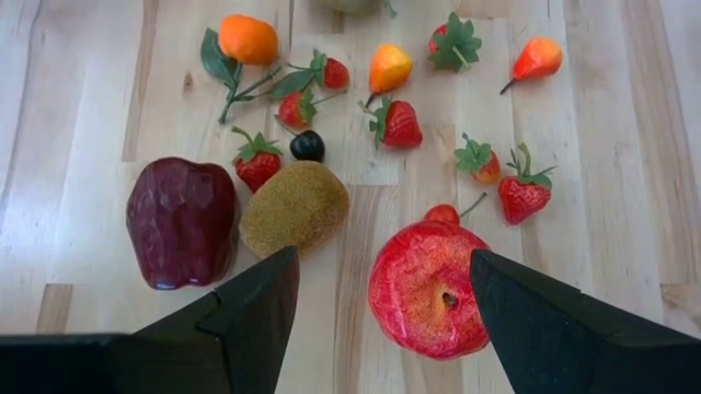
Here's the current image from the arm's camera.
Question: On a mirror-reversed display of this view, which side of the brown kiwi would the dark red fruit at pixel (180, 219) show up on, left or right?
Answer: Right.

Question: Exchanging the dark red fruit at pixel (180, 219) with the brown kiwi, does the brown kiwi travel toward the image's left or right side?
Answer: Left.

